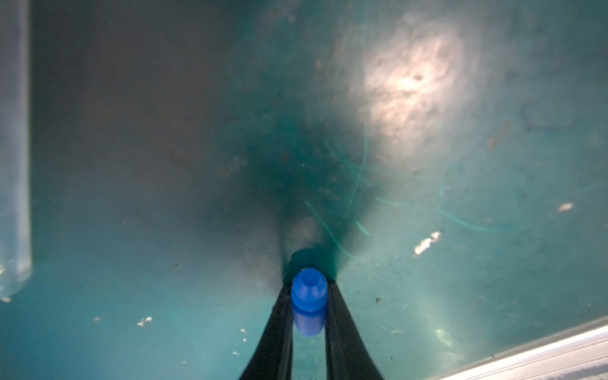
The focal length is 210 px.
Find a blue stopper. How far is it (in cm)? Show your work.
Location: (309, 288)
Opposite edges: (309, 268), (309, 336)
Span in the image = 336 - 268 = 68 px
True span ≈ 2.8 cm
Distance = focal length * true span / span in the image = 210 * 2.8 / 68 = 8.6 cm
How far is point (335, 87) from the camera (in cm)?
5.0
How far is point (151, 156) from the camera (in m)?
0.060
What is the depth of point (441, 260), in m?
0.084
